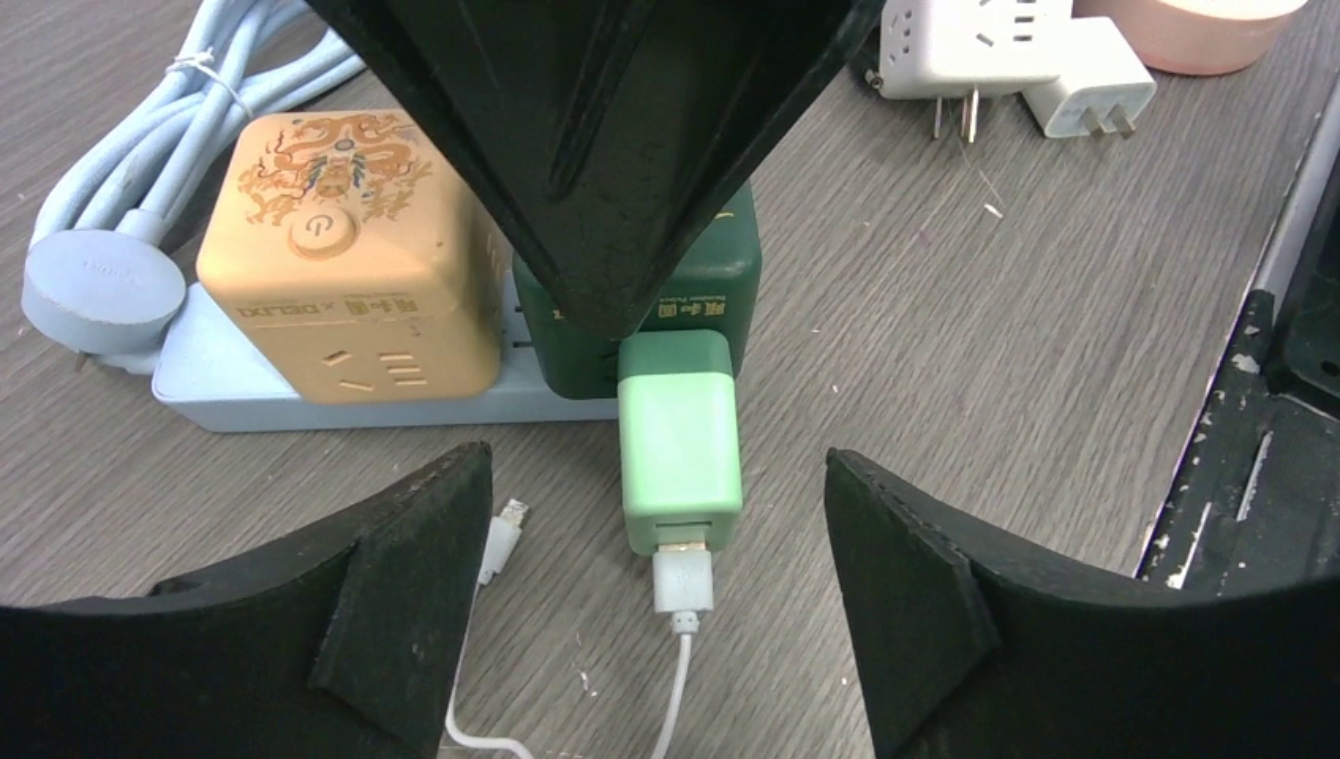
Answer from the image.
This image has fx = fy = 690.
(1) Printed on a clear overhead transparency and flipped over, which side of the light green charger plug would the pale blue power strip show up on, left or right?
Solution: Right.
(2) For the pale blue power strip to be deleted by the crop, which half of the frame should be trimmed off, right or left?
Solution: Left.
